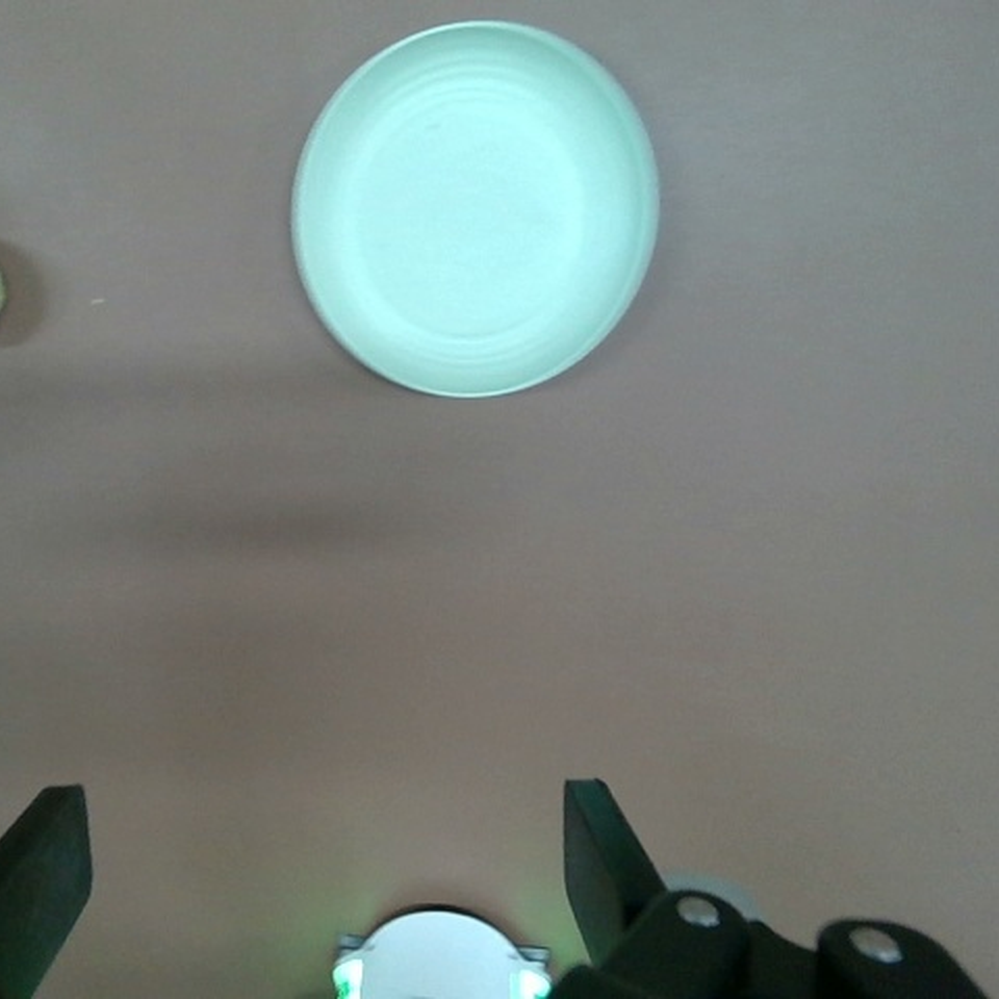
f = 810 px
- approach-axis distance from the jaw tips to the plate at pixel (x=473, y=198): 37.7 cm.
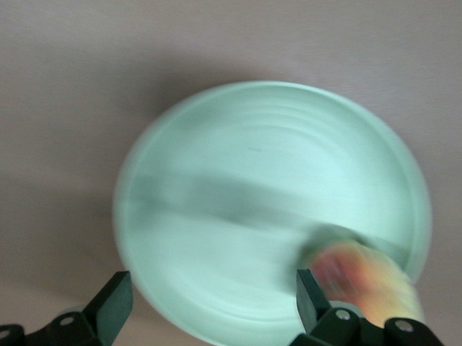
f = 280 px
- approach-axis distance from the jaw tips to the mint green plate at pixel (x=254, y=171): 5.2 cm.
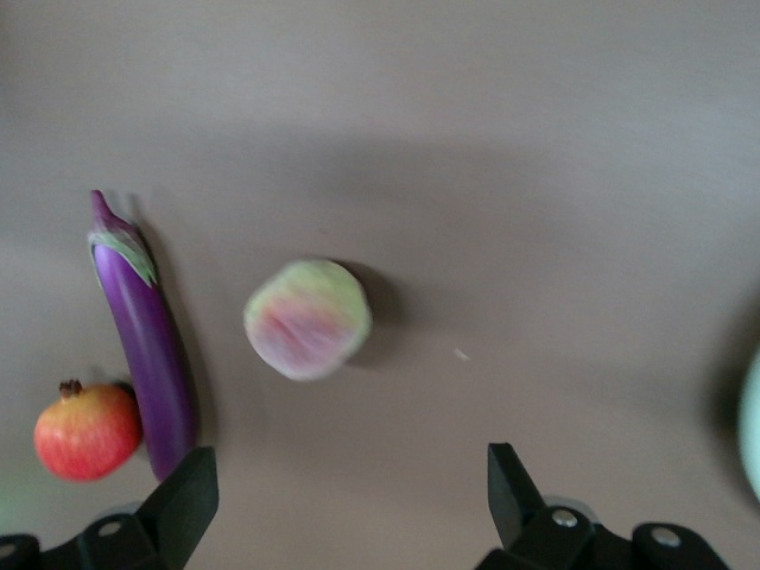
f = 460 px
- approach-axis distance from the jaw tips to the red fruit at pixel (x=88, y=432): 18.7 cm.
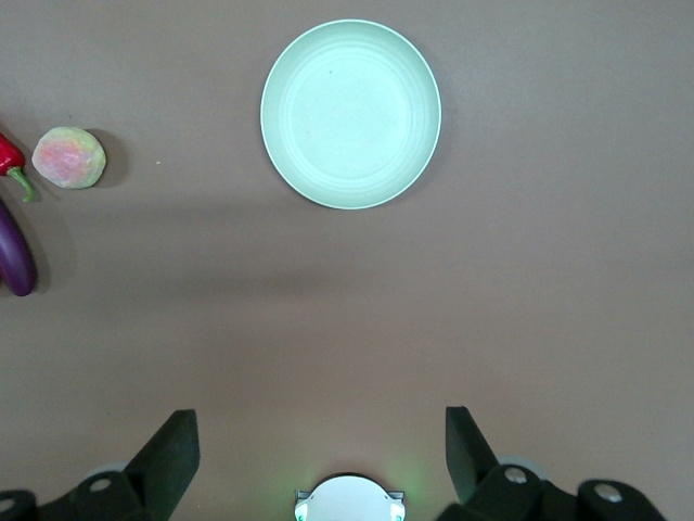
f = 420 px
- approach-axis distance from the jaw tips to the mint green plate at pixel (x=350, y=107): 39.1 cm.
